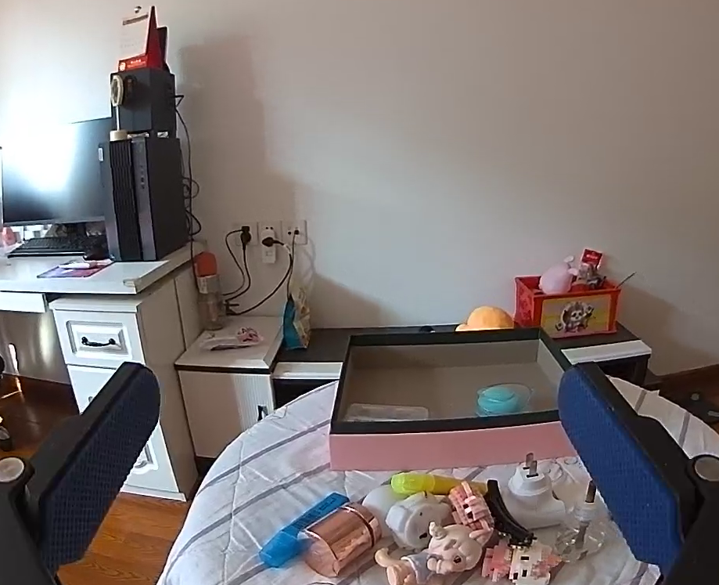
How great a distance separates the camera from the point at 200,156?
1598 millimetres

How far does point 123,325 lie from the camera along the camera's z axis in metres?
1.181

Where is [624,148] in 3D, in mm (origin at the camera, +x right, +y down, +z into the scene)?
(998, -507, 1548)

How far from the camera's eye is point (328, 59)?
1504 mm

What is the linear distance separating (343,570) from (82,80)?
75.00 inches

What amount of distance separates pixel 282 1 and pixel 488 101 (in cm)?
81.0

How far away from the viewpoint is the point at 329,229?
65.11 inches

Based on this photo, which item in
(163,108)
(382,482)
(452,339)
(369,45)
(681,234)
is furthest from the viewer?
(681,234)

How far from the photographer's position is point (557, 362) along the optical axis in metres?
0.592

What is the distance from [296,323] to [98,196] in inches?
32.35

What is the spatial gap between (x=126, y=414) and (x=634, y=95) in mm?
1927

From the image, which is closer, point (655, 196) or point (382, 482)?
point (382, 482)

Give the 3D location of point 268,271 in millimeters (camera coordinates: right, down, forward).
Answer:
(-319, -71, 1676)

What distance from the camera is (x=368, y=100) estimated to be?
153.8 centimetres

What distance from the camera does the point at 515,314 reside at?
66.91 inches

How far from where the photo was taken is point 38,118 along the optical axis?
1.571 meters

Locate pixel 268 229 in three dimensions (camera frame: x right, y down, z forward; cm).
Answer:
(-31.8, -21.9, 165.9)

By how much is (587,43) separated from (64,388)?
8.762 feet

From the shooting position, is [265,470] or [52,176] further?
[52,176]

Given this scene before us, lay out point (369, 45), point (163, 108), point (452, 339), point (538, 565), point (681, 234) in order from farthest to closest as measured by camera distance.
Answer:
point (681, 234) → point (369, 45) → point (163, 108) → point (452, 339) → point (538, 565)

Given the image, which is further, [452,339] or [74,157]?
[74,157]

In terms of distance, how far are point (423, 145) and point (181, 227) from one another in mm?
872

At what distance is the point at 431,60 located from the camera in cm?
149.6
